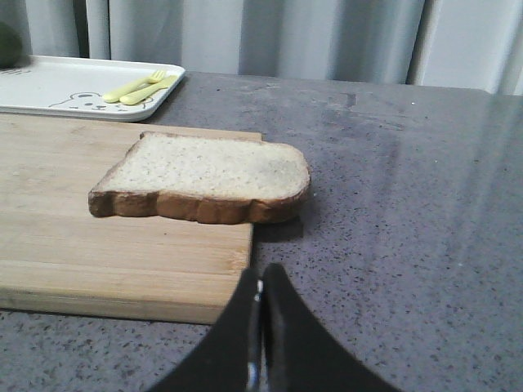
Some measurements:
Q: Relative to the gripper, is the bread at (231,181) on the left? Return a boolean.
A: true
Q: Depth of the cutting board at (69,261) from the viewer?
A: Its depth is about 21.5 centimetres.
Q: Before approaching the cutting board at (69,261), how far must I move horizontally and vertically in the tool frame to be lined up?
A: You'd move 10.4 centimetres to the left and 4.2 centimetres down.
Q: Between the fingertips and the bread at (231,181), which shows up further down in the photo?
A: The fingertips are further down in the photo.
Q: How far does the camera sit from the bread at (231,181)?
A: 27.2 centimetres from the camera.
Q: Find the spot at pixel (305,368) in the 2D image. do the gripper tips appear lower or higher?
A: The gripper tips are higher in the 2D image.
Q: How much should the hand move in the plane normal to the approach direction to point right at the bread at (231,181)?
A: Aligning the claw with the bread at (231,181) in the gripper frame takes 2.3 centimetres to the left and 2.2 centimetres down.
